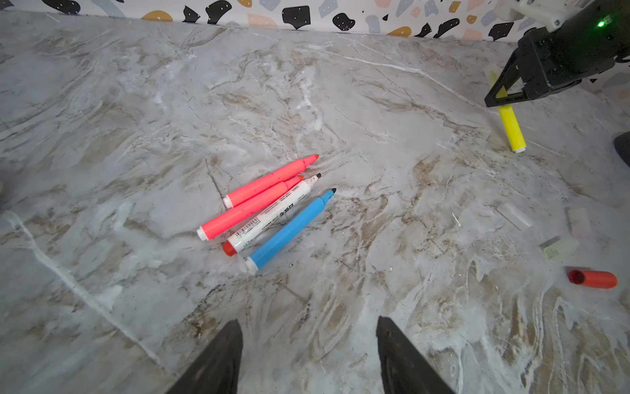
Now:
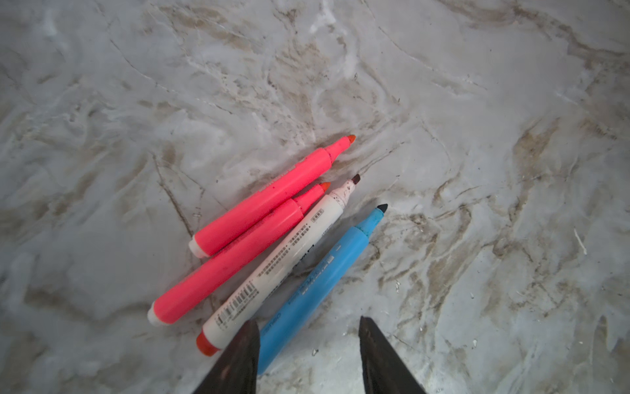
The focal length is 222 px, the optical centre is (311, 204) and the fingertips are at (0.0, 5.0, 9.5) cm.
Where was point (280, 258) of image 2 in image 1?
[273, 206]
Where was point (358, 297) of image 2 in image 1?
[318, 238]
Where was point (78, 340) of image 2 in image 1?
[150, 248]
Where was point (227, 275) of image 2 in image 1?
[243, 216]
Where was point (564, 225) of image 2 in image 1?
[445, 210]
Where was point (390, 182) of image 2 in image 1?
[339, 180]
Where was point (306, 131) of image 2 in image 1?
[292, 153]
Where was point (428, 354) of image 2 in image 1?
[361, 272]
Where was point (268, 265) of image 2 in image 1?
[266, 210]
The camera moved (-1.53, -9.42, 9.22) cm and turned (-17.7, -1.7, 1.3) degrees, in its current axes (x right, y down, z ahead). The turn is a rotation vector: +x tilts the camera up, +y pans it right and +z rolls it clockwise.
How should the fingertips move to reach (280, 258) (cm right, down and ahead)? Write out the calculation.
Match in image 1: (273, 206)
Lens distortion: small
Corrected for the turn = (273, 206) rotated by (17.7, 1.7, -1.3) degrees = (277, 136)
Shift in y = 136 − 258 = -122 px
Pixels from centre = 136 − 204 = -68 px
Depth = (focal length × move down − pixels from centre × move ahead) ÷ shift = (222 × (-9.42) − (-68) × 9.22) ÷ (-122) = (-2091.24 − (-626.96)) ÷ (-122) = -1464.28 ÷ (-122) = 12.0 cm
Right of the camera ≈ -1.7 cm
Down from the camera ≈ 2.7 cm
From the fingertips = (right, down, depth) − fingertips = (-1.7, 2.7, 12.0) − (0.0, 5.0, 9.5) = (-1.7, -2.3, 2.5) cm
Between the fingers? no
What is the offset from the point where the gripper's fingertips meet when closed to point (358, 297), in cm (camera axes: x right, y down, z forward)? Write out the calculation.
Match in image 1: (318, 238)
Lens distortion: small
Corrected for the turn = (318, 238) rotated by (17.7, 1.7, -1.3) degrees = (325, 169)
Shift in y = 169 − 297 = -128 px
Pixels from centre = 169 − 204 = -35 px
Depth = (focal length × move down − pixels from centre × move ahead) ÷ shift = (222 × (-9.42) − (-35) × 9.22) ÷ (-128) = (-2091.24 − (-322.7)) ÷ (-128) = -1768.54 ÷ (-128) = 13.8 cm
Right of the camera ≈ 2.9 cm
Down from the camera ≈ 5.4 cm
From the fingertips = (right, down, depth) − fingertips = (2.9, 5.4, 13.8) − (0.0, 5.0, 9.5) = (2.9, 0.4, 4.3) cm
Between the fingers? no
